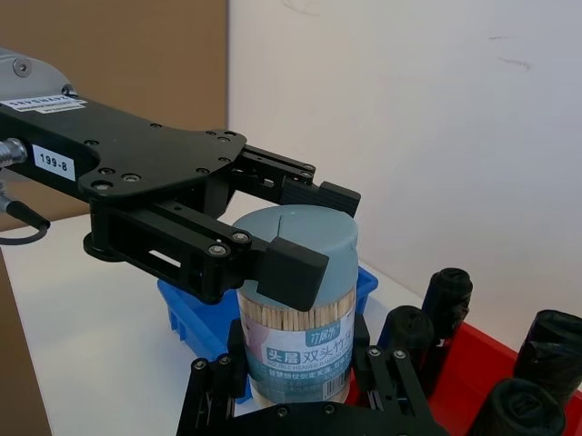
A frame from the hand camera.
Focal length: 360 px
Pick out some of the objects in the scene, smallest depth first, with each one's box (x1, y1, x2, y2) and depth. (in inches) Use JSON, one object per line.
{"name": "black plastic bag roll", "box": [467, 379, 566, 436], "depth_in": 8.7}
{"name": "black plastic bag roll", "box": [377, 306, 434, 373], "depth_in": 10.7}
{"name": "black plastic bag roll", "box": [514, 310, 582, 406], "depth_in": 11.2}
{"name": "black plastic bag roll", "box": [419, 268, 473, 397], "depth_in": 13.4}
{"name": "blue plastic basket", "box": [158, 267, 378, 361], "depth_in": 14.8}
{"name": "red plastic bin", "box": [346, 323, 582, 436], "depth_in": 16.3}

